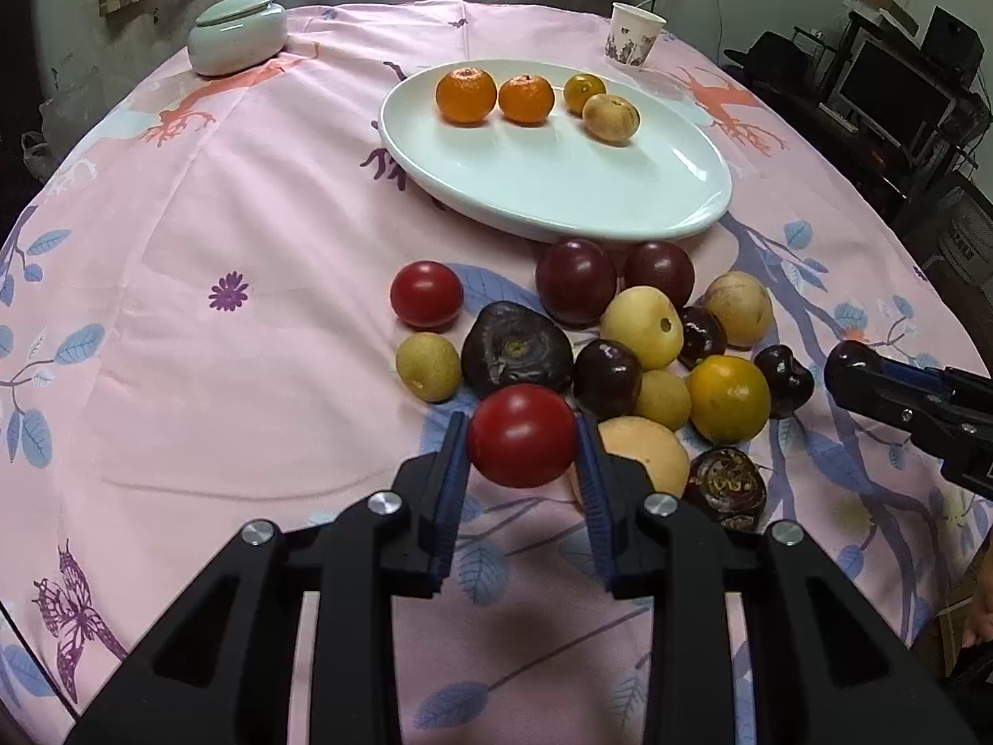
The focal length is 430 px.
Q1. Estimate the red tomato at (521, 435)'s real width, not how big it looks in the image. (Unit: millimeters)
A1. 30 millimeters

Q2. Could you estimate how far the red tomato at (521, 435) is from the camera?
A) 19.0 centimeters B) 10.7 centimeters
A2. B) 10.7 centimeters

